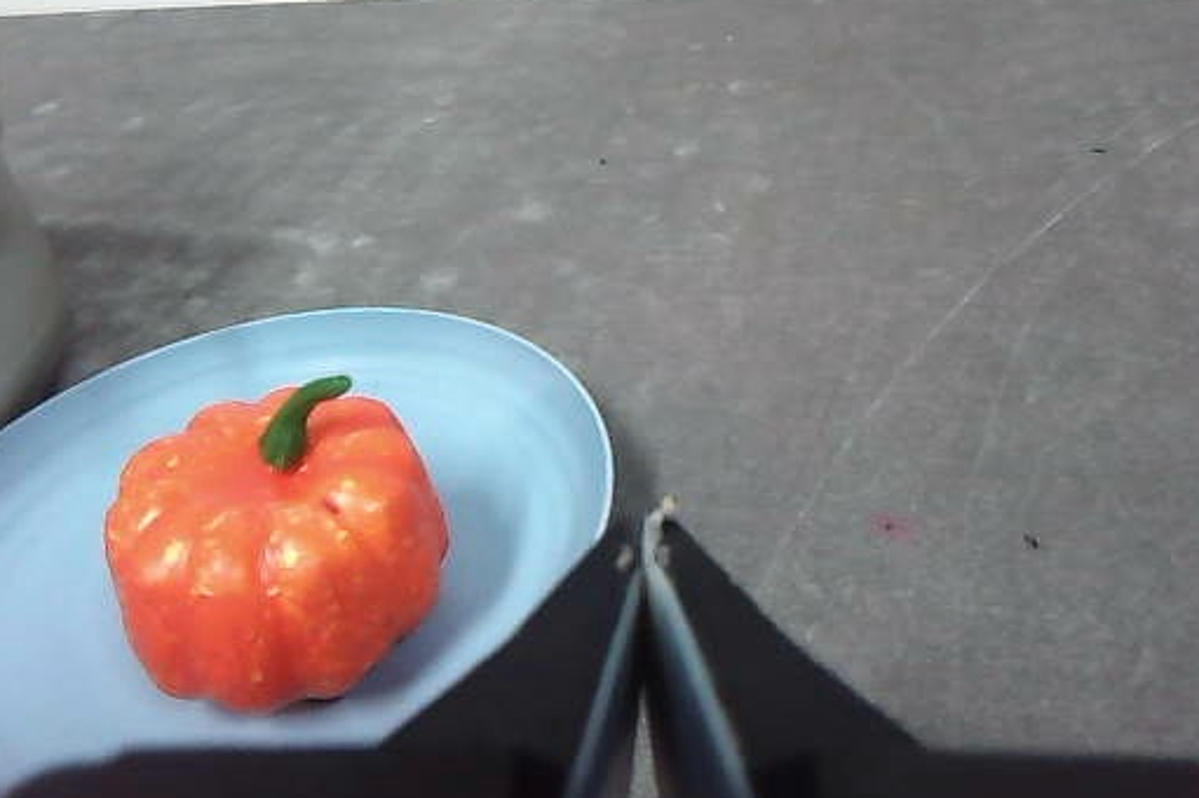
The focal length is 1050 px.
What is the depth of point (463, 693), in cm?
8.6
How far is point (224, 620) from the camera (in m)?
0.226
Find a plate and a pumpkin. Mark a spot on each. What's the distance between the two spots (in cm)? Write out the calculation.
Plate: at (498, 416), depth ≈ 33.8 cm
Pumpkin: at (278, 550), depth ≈ 23.0 cm
Offset in the image plane ≈ 3.9 cm
Depth offset = 33.8 − 23.0 = 10.8 cm
Straight-line distance = √(offset in the image plane² + depth offset²) = √(3.9² + 10.8²) = 11.5 cm
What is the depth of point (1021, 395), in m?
0.333
